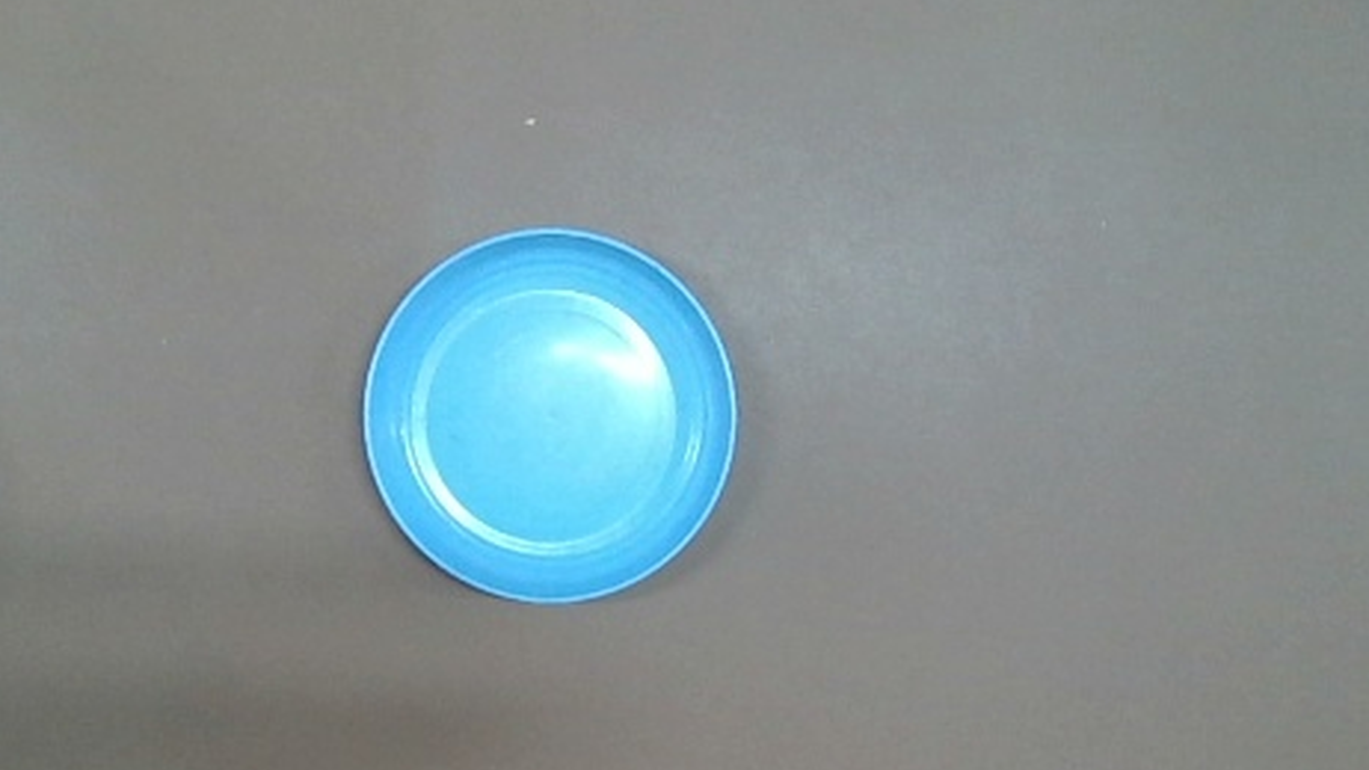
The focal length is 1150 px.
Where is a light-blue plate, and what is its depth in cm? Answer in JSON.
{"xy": [546, 386], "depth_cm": 62.6}
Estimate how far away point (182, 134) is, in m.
0.614
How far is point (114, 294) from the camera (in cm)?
62.5
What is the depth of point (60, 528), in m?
0.642
